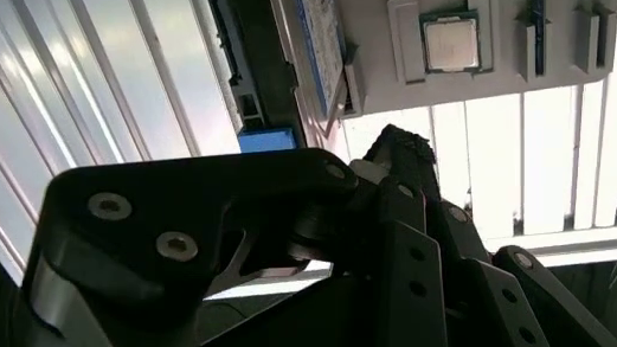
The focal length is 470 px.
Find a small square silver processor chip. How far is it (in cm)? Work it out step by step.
Position in the image: (450, 37)
Opposite edges: (449, 18), (453, 71)
Size in the image = √((453 − 449)² + (71 − 18)²) = 53 px
Actual size ≈ 3.3 cm
Depth = focal length × actual size ÷ size in the image = 470 × 3.3 ÷ 53 = 29.3 cm
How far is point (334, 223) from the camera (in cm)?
11.3
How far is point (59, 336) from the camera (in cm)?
8.0
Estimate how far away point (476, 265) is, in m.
0.104
